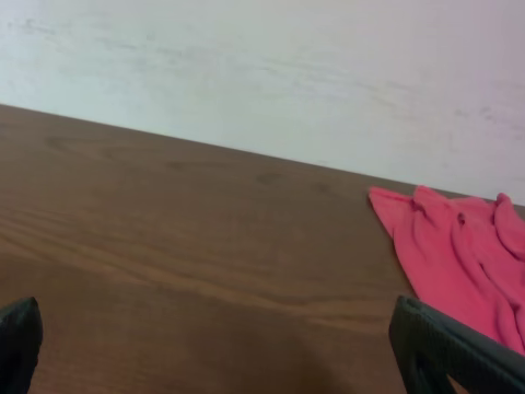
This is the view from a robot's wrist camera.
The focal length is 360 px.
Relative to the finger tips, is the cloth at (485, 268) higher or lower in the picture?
Higher
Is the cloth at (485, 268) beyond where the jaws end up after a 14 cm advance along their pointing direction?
Yep
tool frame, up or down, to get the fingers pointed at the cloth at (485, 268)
Down
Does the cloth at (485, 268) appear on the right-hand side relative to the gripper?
Yep
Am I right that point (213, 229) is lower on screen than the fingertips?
Nope
